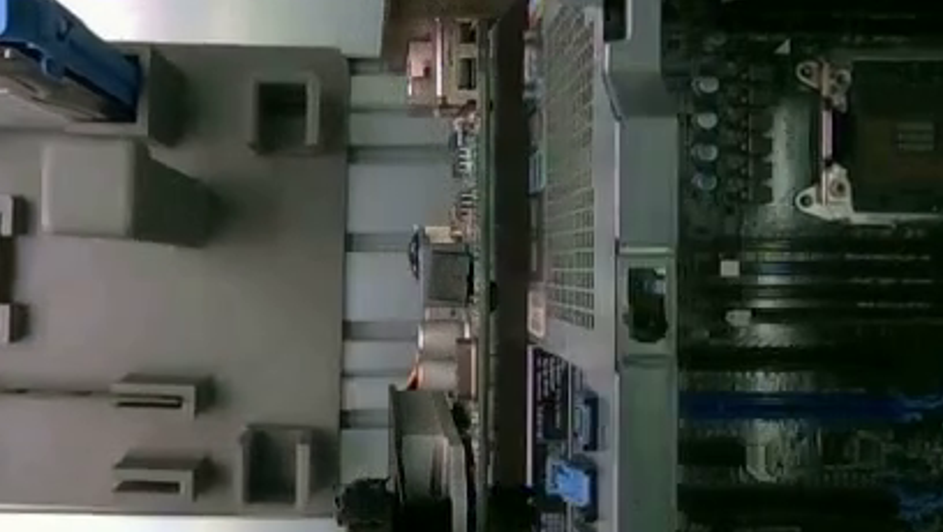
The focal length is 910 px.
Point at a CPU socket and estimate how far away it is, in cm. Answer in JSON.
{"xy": [914, 139], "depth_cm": 38.9}
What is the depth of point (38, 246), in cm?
40.8
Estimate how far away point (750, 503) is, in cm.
39.0
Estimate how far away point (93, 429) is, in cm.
40.6
